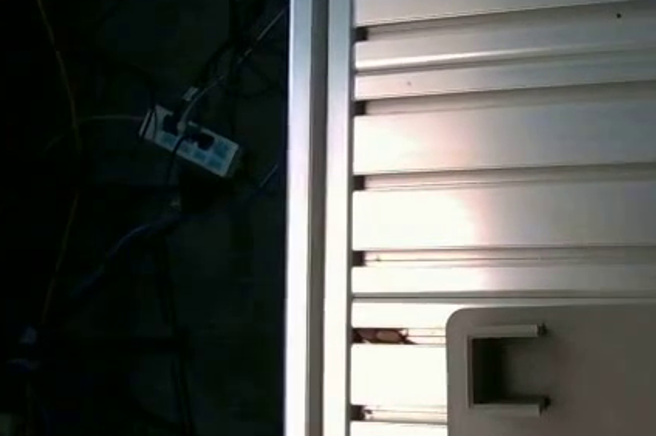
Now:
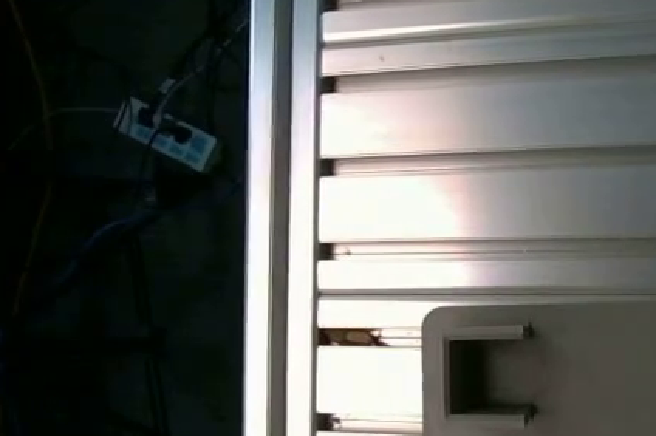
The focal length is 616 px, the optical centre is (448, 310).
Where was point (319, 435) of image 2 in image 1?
[353, 424]
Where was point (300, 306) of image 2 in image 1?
[336, 308]
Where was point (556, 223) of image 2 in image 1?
[567, 232]
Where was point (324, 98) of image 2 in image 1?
[356, 119]
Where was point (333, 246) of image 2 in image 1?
[365, 254]
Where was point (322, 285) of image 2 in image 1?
[355, 289]
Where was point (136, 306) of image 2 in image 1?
[162, 307]
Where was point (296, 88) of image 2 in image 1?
[331, 111]
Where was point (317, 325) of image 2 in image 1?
[351, 325]
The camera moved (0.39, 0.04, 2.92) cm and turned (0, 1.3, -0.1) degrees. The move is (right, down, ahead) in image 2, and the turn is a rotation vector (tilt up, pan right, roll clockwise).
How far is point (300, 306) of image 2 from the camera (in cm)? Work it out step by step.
Same point in image 1: (336, 308)
Lens distortion: small
Without the rotation = (336, 308) rotated by (0, -1.3, 0.1) degrees = (322, 308)
Shift in x = 322 - 300 = 22 px
Pixels from centre = 322 - 448 = -126 px
Depth = (focal length * move right - pixels from centre * move ahead) / shift = (616 * 0.39 - (-126) * 2.92) / 22 = (240.24 - (-367.92)) / 22 = 608.16 / 22 = 27.6 cm
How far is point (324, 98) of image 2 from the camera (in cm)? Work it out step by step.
Same point in image 1: (356, 119)
Lens distortion: small
Without the rotation = (356, 119) rotated by (0, -1.3, 0.1) degrees = (342, 118)
Shift in y = 118 - 98 = 20 px
Pixels from centre = 118 - 310 = -192 px
Depth = (focal length * move down - pixels from centre * move ahead) / shift = (616 * 0.04 - (-192) * 2.92) / 20 = (24.64 - (-560.64)) / 20 = 585.28 / 20 = 29.3 cm
